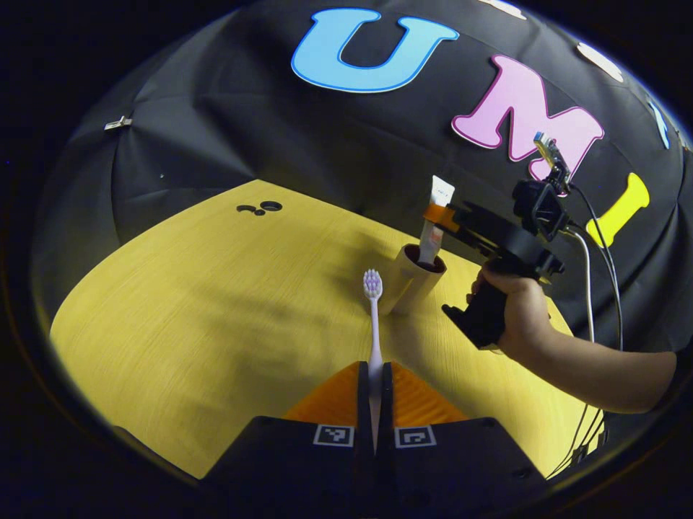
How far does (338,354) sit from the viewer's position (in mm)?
244

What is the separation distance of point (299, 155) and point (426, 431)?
56.1 centimetres

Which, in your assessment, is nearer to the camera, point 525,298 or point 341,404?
point 341,404

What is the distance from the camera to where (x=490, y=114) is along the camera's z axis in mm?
302

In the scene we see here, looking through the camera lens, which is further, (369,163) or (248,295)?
(369,163)

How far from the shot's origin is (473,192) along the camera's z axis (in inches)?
17.27

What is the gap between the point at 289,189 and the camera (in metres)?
0.56

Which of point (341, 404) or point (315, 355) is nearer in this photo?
point (341, 404)

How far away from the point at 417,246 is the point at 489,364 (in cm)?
24.9

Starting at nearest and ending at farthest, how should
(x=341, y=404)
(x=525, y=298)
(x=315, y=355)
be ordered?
1. (x=341, y=404)
2. (x=525, y=298)
3. (x=315, y=355)

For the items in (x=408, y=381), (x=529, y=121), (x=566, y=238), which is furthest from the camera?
(x=566, y=238)

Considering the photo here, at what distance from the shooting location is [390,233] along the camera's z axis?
1.807 ft

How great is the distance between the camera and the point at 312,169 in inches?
19.73

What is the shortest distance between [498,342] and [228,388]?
249mm

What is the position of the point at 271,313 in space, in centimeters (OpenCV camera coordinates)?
(-9.2, 7.3, 26.4)

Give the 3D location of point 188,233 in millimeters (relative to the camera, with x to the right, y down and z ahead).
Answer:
(-271, -52, 324)

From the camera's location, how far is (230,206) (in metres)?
0.43

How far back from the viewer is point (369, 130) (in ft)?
1.33

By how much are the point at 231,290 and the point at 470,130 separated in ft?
1.70

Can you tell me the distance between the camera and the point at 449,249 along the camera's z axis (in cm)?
57.1

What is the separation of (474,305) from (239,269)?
0.964ft

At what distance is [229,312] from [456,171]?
49.7 cm

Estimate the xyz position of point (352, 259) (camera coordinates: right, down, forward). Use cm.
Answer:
(1.1, 0.1, 41.2)
